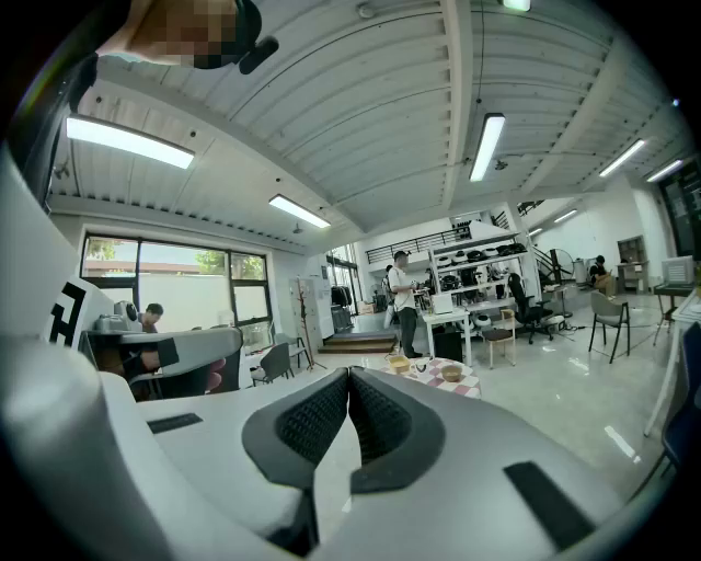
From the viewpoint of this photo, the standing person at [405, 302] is 95.6 inches away.
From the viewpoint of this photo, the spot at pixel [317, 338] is 149.1 inches away.
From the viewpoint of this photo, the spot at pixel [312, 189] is 78.9 inches away.
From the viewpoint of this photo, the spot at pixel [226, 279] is 109.3 inches away.
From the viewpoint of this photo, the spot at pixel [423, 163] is 76.8 inches away.
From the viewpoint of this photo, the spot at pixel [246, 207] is 86.3 inches away.
